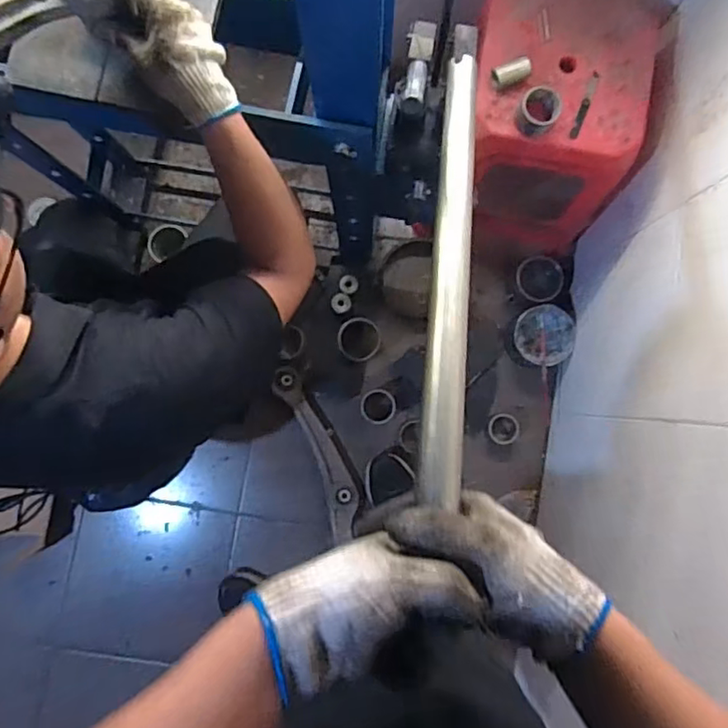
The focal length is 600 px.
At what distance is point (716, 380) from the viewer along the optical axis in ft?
2.28

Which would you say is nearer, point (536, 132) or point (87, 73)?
point (87, 73)

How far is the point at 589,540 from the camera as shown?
92.7 centimetres

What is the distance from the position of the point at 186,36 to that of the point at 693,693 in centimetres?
65.6

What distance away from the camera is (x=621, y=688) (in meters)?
0.37

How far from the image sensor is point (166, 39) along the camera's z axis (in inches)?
22.24

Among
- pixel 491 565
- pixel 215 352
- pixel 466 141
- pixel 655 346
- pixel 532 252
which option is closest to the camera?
pixel 491 565

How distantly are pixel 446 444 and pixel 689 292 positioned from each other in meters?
0.53

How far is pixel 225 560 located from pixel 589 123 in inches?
41.30

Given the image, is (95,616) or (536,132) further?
(95,616)

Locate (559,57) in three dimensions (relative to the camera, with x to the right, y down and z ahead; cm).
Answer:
(29.5, -46.2, 88.4)

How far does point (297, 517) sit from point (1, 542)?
0.58 meters

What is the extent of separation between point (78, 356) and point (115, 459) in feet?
1.08

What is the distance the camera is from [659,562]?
0.75 m

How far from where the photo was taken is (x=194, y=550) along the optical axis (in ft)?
4.17

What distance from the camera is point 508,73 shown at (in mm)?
856

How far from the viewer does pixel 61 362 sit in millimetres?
587

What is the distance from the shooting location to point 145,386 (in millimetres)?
595

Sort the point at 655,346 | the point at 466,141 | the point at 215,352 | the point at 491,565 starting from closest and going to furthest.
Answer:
the point at 491,565 < the point at 466,141 < the point at 215,352 < the point at 655,346

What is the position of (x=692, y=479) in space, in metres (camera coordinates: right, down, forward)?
(0.397, 0.139, 0.717)

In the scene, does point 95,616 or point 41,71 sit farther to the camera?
point 95,616

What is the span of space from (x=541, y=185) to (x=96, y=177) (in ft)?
2.94

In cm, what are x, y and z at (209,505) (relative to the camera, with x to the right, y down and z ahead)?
(-31.7, 29.0, 127.1)
